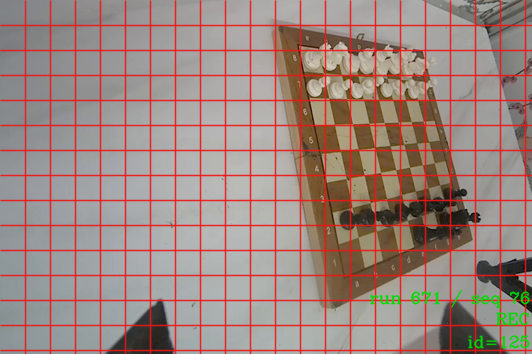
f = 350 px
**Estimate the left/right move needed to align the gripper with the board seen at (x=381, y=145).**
Right 8 cm.

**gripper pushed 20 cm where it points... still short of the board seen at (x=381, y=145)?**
Yes.

